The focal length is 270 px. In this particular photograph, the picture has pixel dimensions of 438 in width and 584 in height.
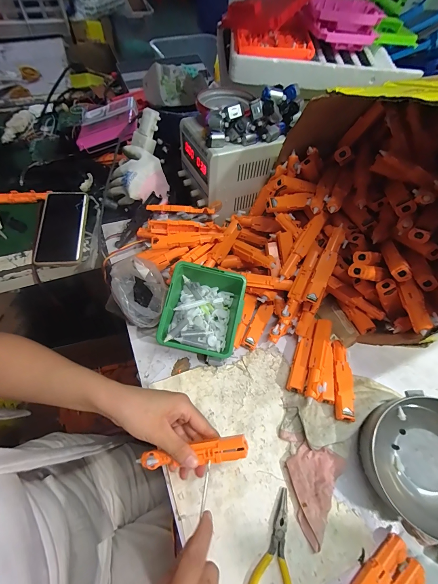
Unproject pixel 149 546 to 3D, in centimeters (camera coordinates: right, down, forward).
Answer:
(-10.1, 36.7, 39.1)

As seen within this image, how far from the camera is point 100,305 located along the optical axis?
40.63 inches

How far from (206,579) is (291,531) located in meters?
0.15

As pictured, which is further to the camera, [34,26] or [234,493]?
[34,26]

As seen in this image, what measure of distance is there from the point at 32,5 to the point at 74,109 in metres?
0.59

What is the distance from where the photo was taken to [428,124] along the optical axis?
1.209ft

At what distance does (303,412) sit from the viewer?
14.59 inches

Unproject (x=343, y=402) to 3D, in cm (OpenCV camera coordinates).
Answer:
(16.8, 15.0, 36.6)

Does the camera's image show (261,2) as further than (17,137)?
No

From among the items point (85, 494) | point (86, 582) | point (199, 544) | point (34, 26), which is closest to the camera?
point (199, 544)

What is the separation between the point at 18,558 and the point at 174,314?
278 millimetres

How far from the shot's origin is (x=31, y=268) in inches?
18.72

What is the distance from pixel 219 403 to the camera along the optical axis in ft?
1.26

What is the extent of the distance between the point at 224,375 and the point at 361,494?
0.23 meters

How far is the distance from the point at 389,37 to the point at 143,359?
0.73m

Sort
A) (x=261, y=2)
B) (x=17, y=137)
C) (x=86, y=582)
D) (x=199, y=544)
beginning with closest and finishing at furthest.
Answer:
(x=199, y=544) → (x=86, y=582) → (x=261, y=2) → (x=17, y=137)

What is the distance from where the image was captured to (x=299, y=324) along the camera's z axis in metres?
0.42

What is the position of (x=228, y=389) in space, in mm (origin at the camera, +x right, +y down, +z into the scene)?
(14, 143, 395)

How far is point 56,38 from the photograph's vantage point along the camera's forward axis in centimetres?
93.2

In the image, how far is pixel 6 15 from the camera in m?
0.85

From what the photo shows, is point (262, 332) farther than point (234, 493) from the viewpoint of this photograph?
Yes

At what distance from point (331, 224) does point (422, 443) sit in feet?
1.06

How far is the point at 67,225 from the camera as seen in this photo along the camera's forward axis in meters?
0.52
